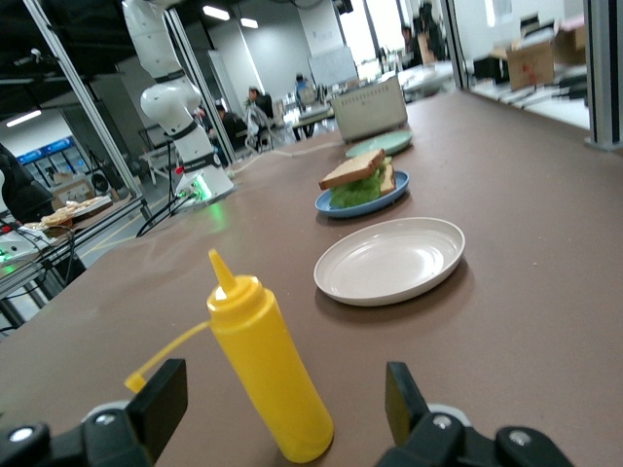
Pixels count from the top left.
Looking at this photo, what's the depth of pixel (149, 58)? I need it in inches. Reply in plain English.

Its depth is about 44.9 inches.

Looking at this photo, what's the depth of pixel (118, 376)? I need it in inches. Reply in plain English.

Its depth is about 19.2 inches.

Looking at this photo, what's the depth of pixel (574, 253)? I need it in inches. Reply in plain English.

Its depth is about 15.9 inches.

Looking at this photo, what's the depth of pixel (269, 363)? I need it in inches. Reply in plain English.

Its depth is about 9.7 inches.

Looking at this photo, what's the depth of pixel (330, 392)? I need it in inches. Reply in plain English.

Its depth is about 13.5 inches.

Looking at this photo, what's the depth of pixel (344, 408)? I need it in inches. Reply in plain English.

Its depth is about 12.7 inches.

